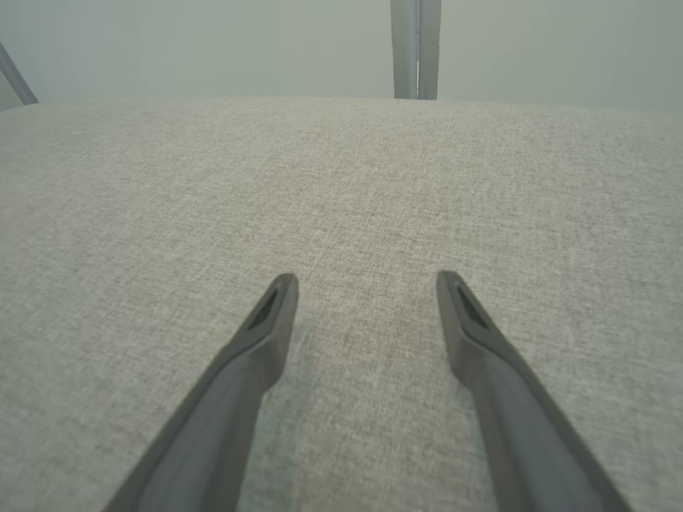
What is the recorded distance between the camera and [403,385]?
0.317 feet

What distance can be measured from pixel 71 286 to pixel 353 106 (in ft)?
0.680

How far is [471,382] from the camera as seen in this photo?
0.081m

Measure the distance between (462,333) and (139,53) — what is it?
89.0cm

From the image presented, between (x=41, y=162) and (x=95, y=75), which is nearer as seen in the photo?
(x=41, y=162)

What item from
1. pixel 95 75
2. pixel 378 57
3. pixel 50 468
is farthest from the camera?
pixel 95 75

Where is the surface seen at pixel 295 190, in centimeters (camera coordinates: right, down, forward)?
(-2.3, -3.3, 17.5)

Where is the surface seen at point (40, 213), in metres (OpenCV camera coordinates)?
(-0.166, -0.023, 0.193)

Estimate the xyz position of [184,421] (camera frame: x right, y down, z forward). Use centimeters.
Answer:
(-2.8, 2.9, 6.3)

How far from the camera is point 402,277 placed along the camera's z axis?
124mm

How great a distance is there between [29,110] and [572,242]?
526 millimetres

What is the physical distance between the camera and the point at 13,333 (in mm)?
132

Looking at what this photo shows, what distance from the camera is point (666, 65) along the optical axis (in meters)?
0.430

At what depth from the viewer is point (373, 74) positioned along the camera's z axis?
58.4 centimetres

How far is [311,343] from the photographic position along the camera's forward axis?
4.34 inches

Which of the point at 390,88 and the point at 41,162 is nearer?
the point at 41,162

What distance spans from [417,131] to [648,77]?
1.535 feet

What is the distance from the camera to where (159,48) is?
2.270 ft

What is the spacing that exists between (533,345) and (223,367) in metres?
0.085

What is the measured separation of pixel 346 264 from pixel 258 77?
646mm

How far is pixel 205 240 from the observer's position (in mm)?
154

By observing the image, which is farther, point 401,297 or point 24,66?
point 24,66

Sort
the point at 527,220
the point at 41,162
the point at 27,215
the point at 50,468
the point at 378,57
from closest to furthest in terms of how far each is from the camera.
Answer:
the point at 50,468, the point at 527,220, the point at 27,215, the point at 41,162, the point at 378,57
